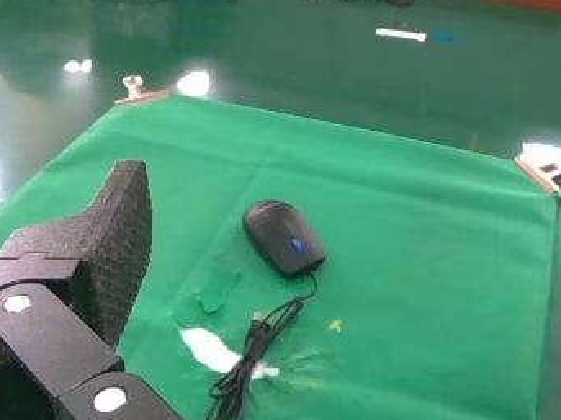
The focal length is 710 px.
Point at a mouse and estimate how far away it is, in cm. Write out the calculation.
Position in the image: (285, 237)
Edge pixels: (259, 255), (308, 220)
Apparent span = sqrt((308 - 259)^2 + (255 - 220)^2) = 60 px
Real span ≈ 6.3 cm
Distance = focal length * real span / apparent span = 710 * 6.3 / 60 = 74.5 cm
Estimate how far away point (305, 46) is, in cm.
298.2
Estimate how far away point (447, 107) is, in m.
2.629
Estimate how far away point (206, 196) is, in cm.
79.9
